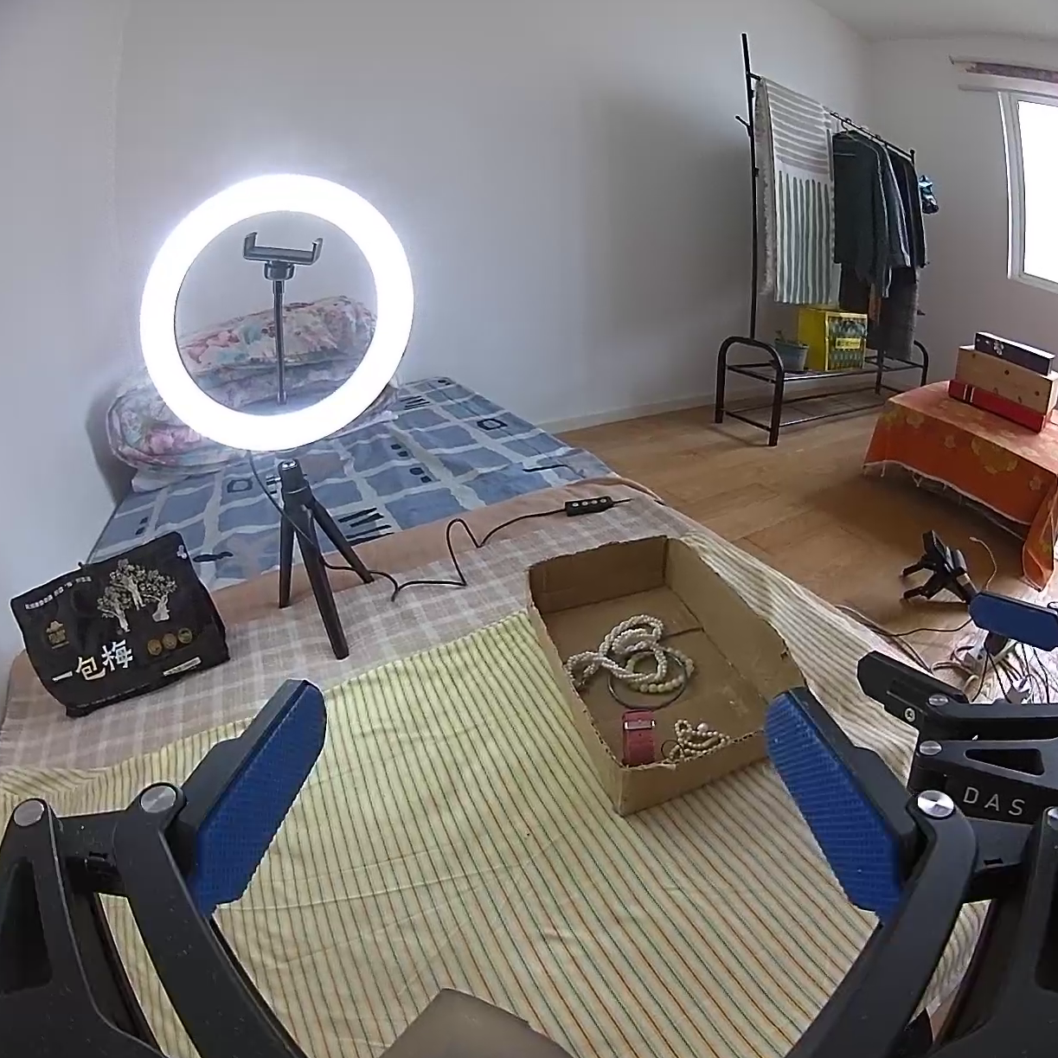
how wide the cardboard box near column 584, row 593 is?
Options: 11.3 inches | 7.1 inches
7.1 inches
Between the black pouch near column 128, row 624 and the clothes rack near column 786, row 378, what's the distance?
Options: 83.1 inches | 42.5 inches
83.1 inches
